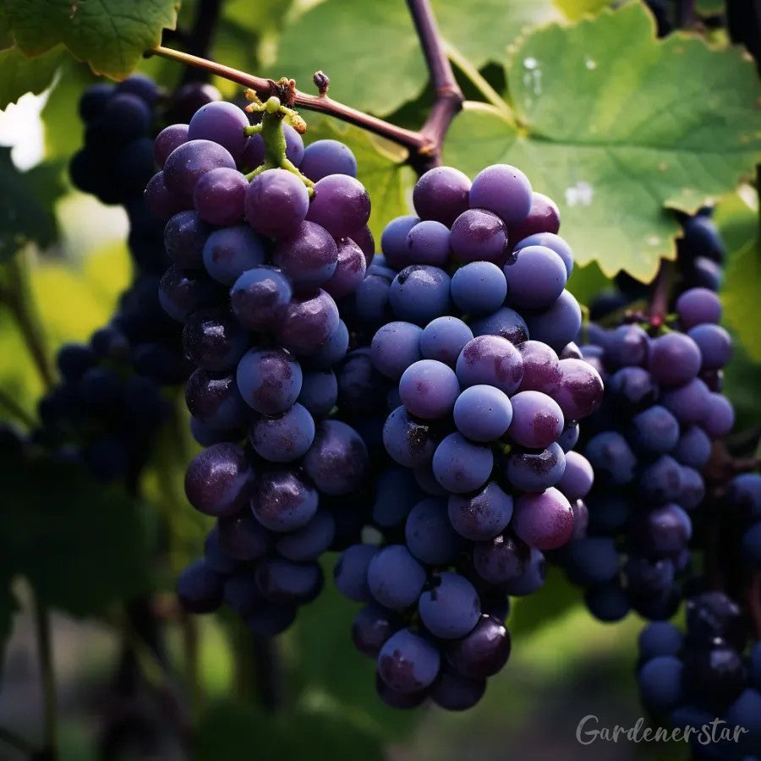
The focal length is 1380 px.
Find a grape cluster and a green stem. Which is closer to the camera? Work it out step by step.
Grape cluster: at (461, 427), depth ≈ 32.5 cm
Green stem: at (479, 82), depth ≈ 45.4 cm
Compare the depths: 32.5 < 45.4
Answer: grape cluster
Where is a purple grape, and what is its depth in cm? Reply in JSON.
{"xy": [219, 479], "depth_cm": 33.9}
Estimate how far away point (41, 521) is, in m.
0.54
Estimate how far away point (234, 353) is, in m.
0.33
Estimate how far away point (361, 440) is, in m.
0.35
